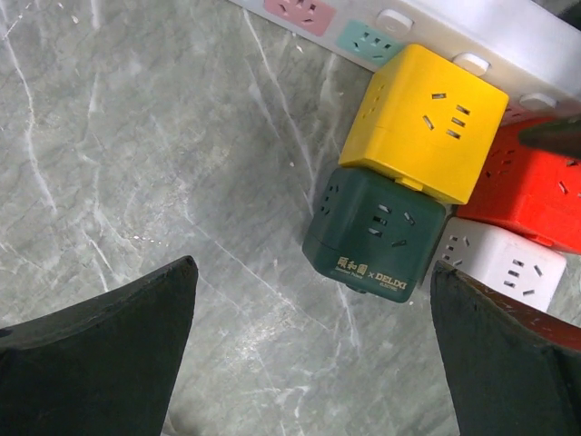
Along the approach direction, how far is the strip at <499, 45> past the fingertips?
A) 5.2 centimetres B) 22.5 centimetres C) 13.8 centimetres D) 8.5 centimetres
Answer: D
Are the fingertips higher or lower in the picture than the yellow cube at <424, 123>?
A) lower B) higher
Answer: A
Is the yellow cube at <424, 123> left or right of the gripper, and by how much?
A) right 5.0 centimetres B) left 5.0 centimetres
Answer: A
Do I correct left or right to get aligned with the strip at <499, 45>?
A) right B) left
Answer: A
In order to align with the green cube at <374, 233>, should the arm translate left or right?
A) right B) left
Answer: A
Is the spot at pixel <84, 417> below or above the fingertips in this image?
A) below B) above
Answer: A
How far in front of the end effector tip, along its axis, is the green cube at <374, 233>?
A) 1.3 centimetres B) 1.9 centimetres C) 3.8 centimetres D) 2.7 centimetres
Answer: C
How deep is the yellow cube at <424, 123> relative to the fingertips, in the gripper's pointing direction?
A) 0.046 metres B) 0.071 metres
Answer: B
